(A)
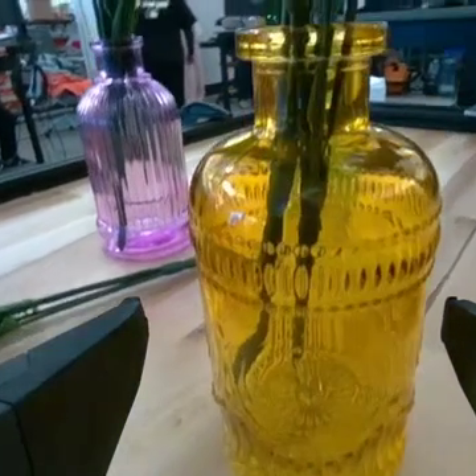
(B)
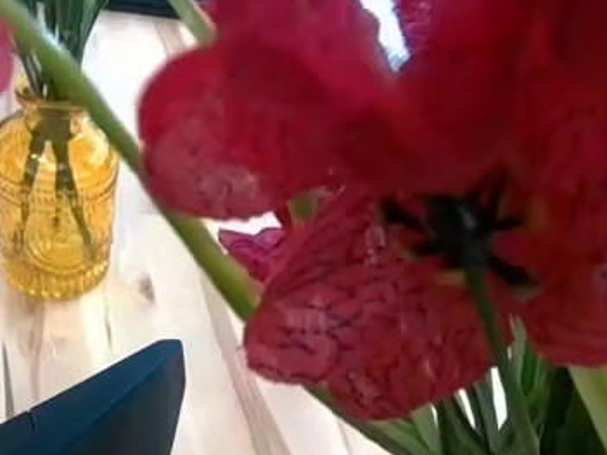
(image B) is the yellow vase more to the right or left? left
